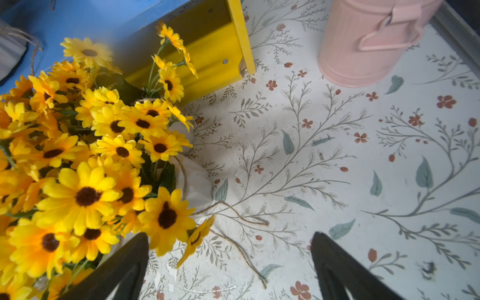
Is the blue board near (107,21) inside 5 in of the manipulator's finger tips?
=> No
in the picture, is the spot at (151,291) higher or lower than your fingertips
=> Lower
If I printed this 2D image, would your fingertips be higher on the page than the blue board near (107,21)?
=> No
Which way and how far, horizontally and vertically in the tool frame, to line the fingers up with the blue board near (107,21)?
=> 5.4 in left; 4.7 in up
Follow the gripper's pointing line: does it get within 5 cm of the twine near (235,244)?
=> No
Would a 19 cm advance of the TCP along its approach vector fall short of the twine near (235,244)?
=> No
